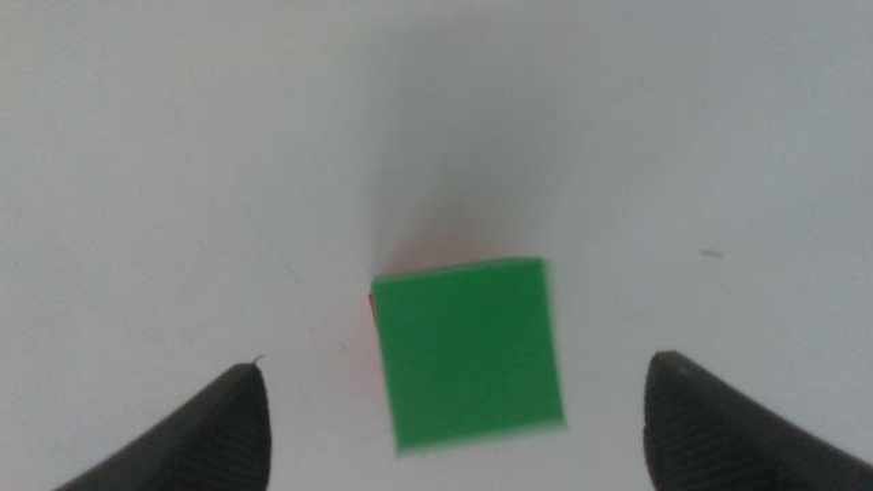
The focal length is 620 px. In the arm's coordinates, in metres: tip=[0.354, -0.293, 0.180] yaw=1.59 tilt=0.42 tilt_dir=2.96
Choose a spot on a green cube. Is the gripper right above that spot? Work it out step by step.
Green cube: at (461, 314)
Going straight down, the gripper lands at: (441, 357)
Offset right in the image ≈ 0.006 m
Offset up in the image ≈ 0.012 m
Image right, in the arm's axes = (cos(yaw), sin(yaw)) = (cos(1.59), sin(1.59)) = (-0.019, 1.000)
Image up, in the arm's axes = (-sin(yaw), cos(yaw)) = (-1.000, -0.019)
Move = offset right × image right + offset up × image up = 0.006 × (-0.019, 1.000) + 0.012 × (-1.000, -0.019) = (-0.012, 0.006) m
New position = tip + move = (0.354, -0.293) + (-0.012, 0.006) = (0.342, -0.287) m
Distance to move = √((-0.012)² + 0.006²) = 0.013 m
Lined up (within 0.02 m)? 0.013 < 0.02, so yes
